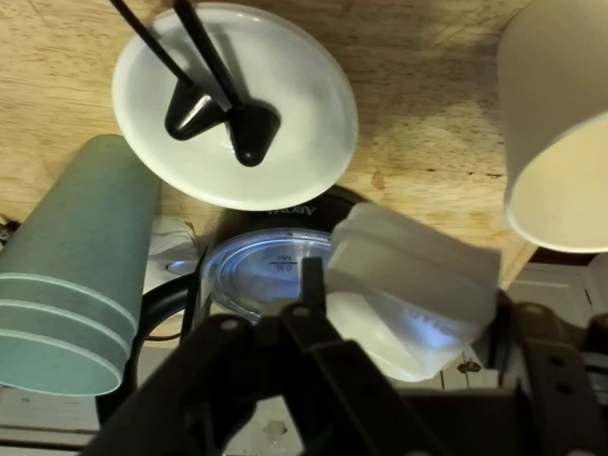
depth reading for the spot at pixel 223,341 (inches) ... 4.3
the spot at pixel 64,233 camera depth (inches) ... 10.4
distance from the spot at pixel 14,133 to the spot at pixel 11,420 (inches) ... 57.0
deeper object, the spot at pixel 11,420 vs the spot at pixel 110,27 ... spot at pixel 11,420
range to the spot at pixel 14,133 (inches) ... 13.4
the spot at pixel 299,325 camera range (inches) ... 4.6
